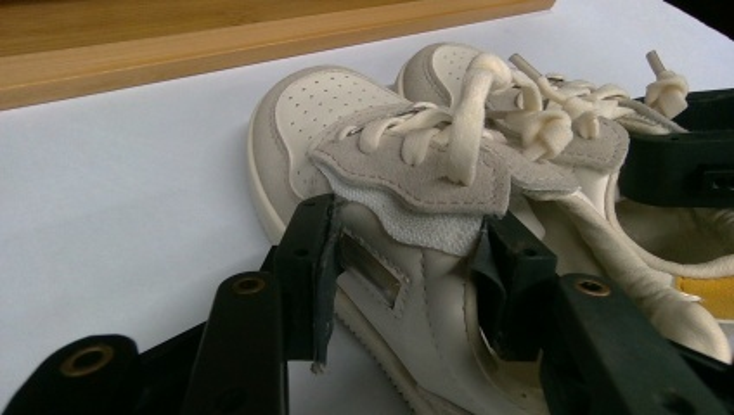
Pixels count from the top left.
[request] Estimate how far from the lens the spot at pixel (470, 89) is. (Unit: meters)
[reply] 0.085 meters.
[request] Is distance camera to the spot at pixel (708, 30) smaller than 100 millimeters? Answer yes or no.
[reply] No.
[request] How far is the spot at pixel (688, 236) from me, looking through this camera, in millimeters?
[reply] 128 millimeters.
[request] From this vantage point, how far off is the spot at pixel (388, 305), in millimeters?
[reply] 88 millimeters.
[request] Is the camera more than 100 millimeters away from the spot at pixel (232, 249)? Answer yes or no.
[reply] Yes.
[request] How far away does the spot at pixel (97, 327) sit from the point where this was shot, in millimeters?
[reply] 115 millimeters.
